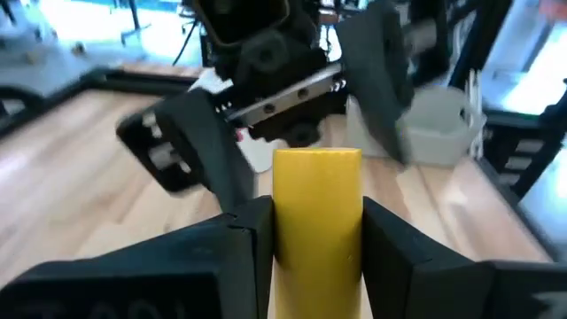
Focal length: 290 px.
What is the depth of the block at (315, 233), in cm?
9.2
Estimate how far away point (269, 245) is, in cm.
8.8
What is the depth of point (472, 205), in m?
0.385
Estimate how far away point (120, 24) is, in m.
3.831
